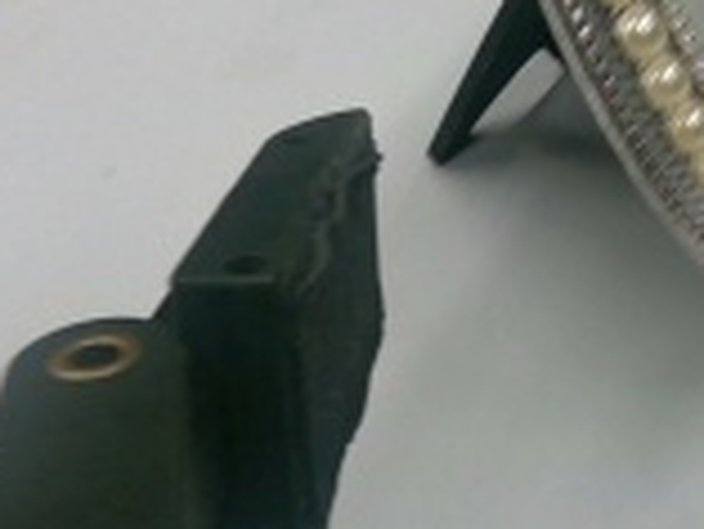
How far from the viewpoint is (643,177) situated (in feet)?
0.437

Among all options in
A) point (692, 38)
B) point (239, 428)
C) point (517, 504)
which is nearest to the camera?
point (239, 428)

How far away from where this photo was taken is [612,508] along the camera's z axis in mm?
177

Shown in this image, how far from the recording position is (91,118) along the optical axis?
0.965 feet

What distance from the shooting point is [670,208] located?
13.4 cm

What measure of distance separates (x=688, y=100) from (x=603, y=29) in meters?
0.016

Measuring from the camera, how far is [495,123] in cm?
25.0

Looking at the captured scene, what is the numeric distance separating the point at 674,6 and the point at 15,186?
0.207 meters

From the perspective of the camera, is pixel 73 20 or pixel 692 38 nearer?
pixel 692 38

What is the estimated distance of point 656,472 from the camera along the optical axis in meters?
0.178

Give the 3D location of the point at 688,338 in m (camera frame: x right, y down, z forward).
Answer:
(0.070, 0.016, 0.194)

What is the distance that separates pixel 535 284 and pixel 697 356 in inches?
1.57

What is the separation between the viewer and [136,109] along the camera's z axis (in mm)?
292

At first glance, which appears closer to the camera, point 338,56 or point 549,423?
point 549,423

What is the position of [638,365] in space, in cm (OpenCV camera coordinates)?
(5.9, 2.1, 19.3)

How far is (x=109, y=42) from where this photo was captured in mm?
318

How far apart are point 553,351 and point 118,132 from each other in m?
0.147

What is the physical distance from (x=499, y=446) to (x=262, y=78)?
0.141 meters

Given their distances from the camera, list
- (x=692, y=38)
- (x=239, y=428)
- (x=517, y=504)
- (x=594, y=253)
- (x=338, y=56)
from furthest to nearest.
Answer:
1. (x=338, y=56)
2. (x=594, y=253)
3. (x=517, y=504)
4. (x=692, y=38)
5. (x=239, y=428)

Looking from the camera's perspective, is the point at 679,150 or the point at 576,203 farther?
the point at 576,203

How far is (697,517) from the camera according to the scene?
6.71 inches

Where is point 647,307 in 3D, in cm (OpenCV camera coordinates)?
(6.3, 0.9, 20.1)

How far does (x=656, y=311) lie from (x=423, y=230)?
0.197ft
